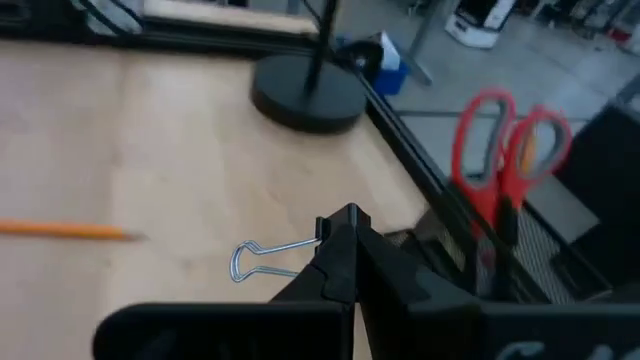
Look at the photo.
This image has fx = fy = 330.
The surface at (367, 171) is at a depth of 36 centimetres.
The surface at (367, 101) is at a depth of 44 centimetres.
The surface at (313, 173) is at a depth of 34 centimetres.
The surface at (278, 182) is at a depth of 32 centimetres.
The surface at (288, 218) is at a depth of 29 centimetres.
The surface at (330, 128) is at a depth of 38 centimetres.
